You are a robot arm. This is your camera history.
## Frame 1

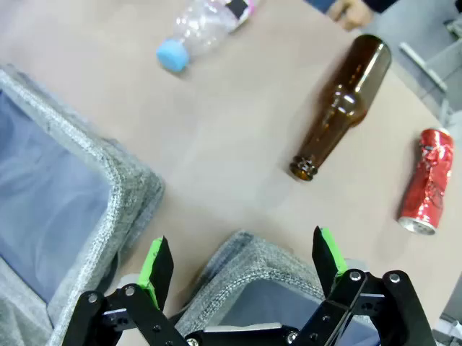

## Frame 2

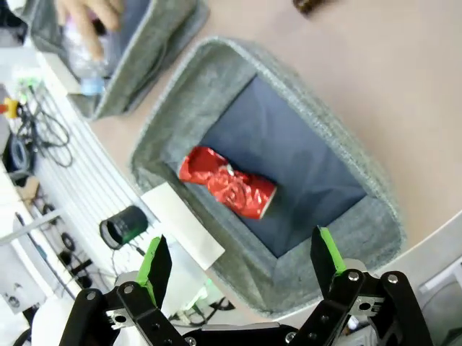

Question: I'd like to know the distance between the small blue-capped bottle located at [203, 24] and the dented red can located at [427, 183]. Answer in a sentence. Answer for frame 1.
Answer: The distance separating the small blue-capped bottle located at [203, 24] and the dented red can located at [427, 183] is roughly 0.318 metres.

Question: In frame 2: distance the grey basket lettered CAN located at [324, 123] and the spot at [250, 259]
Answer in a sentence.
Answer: As the crow flies, the grey basket lettered CAN located at [324, 123] to the spot at [250, 259] is 0.233 metres.

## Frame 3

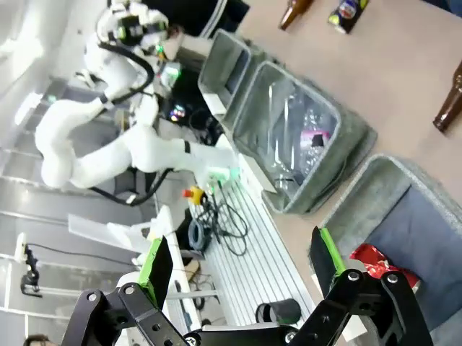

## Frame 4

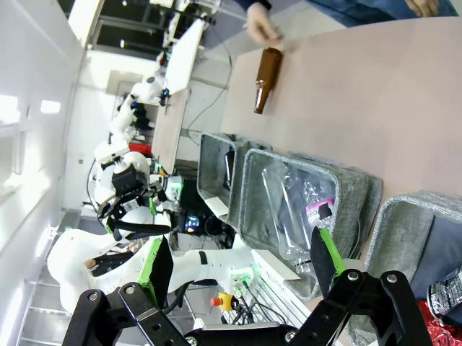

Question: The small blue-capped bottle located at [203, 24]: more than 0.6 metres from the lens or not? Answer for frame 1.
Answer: No

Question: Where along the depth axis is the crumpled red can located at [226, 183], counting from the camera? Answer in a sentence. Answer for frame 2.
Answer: The photo places the crumpled red can located at [226, 183] at a depth of 0.331 metres.

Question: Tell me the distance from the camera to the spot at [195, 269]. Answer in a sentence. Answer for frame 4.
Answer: Looking through the camera, the spot at [195, 269] is about 0.836 metres away.

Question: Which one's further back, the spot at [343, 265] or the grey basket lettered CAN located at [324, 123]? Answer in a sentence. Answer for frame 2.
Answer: Measured from the camera, the farther of the spot at [343, 265] and the grey basket lettered CAN located at [324, 123] is the grey basket lettered CAN located at [324, 123].

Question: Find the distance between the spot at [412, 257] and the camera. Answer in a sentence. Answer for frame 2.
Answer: Along the camera's viewing axis, the spot at [412, 257] is 0.985 metres out.

